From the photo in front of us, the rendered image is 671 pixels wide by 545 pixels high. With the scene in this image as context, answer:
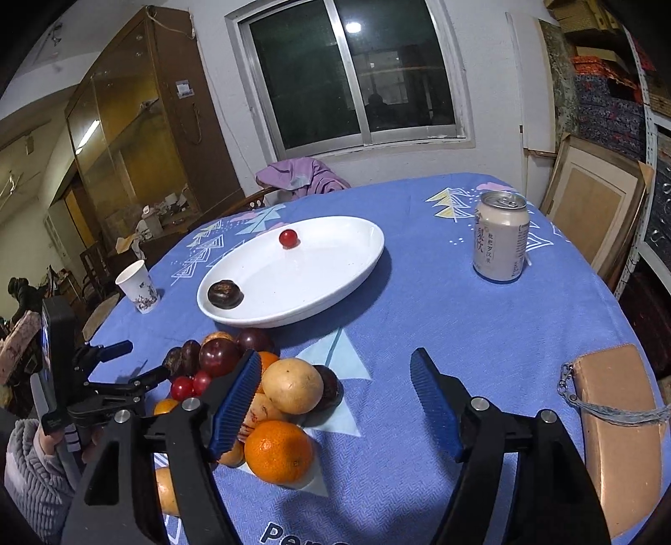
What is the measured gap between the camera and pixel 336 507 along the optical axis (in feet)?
0.409

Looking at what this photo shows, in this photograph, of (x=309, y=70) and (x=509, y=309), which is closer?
(x=509, y=309)

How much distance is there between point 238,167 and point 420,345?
157.3 centimetres

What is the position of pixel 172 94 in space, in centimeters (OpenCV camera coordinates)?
(-81.8, -95.2, 81.5)

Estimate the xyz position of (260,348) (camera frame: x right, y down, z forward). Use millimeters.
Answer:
(-72, 59, 230)

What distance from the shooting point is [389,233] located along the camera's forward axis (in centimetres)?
38.9

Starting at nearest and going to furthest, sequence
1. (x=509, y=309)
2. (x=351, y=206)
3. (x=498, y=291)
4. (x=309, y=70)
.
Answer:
(x=509, y=309) → (x=498, y=291) → (x=351, y=206) → (x=309, y=70)

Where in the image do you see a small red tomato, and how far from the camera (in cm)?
[288,238], 40.2 cm

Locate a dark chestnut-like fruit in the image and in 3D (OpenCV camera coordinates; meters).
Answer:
(224, 294), at (-0.139, 0.010, 0.299)

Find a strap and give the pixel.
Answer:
(618,417)

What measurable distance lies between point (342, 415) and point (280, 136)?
63.50 inches

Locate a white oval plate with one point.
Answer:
(360,260)

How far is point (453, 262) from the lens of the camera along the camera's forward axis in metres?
0.303

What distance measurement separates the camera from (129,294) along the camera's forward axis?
14.15 inches

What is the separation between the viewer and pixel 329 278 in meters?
0.316

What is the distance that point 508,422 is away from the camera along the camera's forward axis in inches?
2.36

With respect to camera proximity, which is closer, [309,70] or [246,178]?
[309,70]

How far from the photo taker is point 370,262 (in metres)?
0.262

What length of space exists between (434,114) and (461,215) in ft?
3.767

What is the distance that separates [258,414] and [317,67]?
63.49 inches

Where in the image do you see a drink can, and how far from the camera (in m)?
[500,237], 0.220 m

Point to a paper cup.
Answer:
(138, 286)

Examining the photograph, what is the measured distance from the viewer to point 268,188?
1.183 meters
